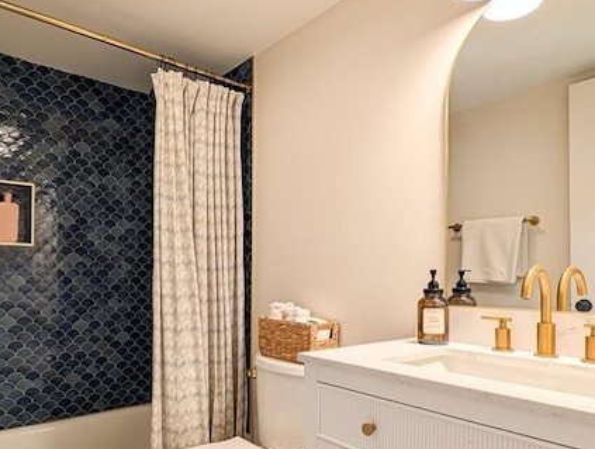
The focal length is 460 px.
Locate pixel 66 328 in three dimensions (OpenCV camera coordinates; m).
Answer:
(-1.28, 0.58, 2.40)

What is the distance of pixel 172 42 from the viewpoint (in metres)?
2.30

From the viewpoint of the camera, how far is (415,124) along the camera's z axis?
1.74 meters

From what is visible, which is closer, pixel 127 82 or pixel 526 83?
pixel 526 83

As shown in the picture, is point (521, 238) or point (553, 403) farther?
point (521, 238)

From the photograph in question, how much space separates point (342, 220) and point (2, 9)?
1.64 m

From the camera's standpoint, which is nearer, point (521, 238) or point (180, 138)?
point (521, 238)

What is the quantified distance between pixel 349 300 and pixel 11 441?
180cm

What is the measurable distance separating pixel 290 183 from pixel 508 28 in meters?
1.05

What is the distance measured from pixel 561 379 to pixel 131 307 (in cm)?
224

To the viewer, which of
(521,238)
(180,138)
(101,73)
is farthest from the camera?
(101,73)

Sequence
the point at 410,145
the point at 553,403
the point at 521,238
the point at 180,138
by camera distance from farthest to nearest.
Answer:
the point at 180,138 > the point at 410,145 > the point at 521,238 > the point at 553,403

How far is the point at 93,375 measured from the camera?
8.12ft

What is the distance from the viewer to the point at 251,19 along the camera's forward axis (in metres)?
2.13

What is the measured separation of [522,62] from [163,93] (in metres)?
1.47

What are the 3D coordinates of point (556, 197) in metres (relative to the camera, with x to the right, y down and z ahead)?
(0.73, -0.07, 1.39)

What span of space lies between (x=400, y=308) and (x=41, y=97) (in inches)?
85.0

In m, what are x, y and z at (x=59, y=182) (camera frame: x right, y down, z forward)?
(-1.32, -0.23, 2.46)

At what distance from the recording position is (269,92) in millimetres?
2391

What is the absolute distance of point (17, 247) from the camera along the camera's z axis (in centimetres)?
229

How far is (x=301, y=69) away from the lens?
87.3 inches

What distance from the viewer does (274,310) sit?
1.96 m

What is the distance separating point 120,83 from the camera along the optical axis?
8.88 feet
